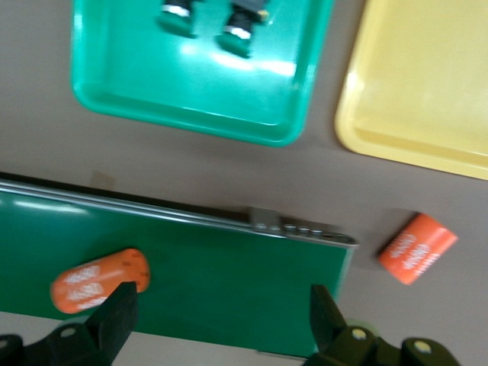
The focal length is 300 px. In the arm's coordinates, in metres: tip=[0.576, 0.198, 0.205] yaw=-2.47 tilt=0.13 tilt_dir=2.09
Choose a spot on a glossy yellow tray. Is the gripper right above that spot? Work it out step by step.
Glossy yellow tray: pixel (414, 103)
Where the gripper would land: (238, 191)
Gap right in the picture ~ 0.203 m
Gap up in the picture ~ 0.102 m
Picture right, in the arm's axes = (cos(yaw), sin(yaw)) = (cos(-2.47), sin(-2.47)) = (-0.783, -0.622)
Picture up, in the arm's axes = (-sin(yaw), cos(yaw)) = (0.622, -0.783)
Move = gap right * picture right + gap up * picture up = 0.203 * (-0.783, -0.622) + 0.102 * (0.622, -0.783) = (-0.096, -0.206) m
New position = tip + move = (0.576, 0.198) + (-0.096, -0.206) = (0.480, -0.008) m
Distance to move = sqrt((-0.096)**2 + (-0.206)**2) = 0.227 m
Lined up (within 0.02 m)? 0.227 >= 0.02, so no
